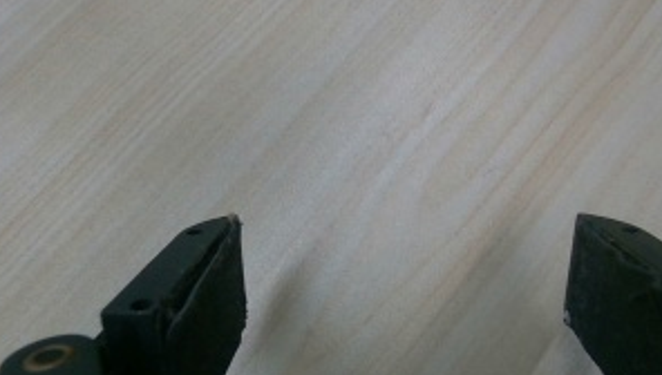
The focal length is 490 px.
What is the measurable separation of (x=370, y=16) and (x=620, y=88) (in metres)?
0.072

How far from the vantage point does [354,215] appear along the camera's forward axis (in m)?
0.121

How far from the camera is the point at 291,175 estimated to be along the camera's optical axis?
0.127 metres

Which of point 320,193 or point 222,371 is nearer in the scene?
point 222,371

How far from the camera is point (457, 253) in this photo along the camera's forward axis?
11.3 centimetres

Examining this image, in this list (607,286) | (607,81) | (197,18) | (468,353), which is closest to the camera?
(607,286)

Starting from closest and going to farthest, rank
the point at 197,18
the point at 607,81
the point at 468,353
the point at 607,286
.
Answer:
the point at 607,286 < the point at 468,353 < the point at 607,81 < the point at 197,18

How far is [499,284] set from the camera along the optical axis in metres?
0.109

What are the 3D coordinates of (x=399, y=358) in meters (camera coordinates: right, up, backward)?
(0.015, -0.038, -0.106)

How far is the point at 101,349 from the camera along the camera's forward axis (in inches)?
2.63

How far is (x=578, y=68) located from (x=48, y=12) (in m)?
0.159

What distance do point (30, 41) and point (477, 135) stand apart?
136 millimetres

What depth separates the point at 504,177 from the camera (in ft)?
0.392

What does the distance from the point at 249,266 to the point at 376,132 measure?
0.047 m

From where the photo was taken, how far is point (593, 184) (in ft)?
0.379

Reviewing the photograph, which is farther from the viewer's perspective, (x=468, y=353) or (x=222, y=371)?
(x=468, y=353)

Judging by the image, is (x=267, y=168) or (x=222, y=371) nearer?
(x=222, y=371)

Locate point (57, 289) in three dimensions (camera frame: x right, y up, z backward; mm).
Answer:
(-67, -25, -123)

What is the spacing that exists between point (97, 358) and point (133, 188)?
7.5 centimetres

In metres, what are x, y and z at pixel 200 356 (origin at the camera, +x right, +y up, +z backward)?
(-0.020, -0.026, -0.074)

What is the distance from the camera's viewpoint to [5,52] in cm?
15.5

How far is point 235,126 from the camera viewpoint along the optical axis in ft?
0.442

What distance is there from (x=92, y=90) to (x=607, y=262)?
13.9 centimetres
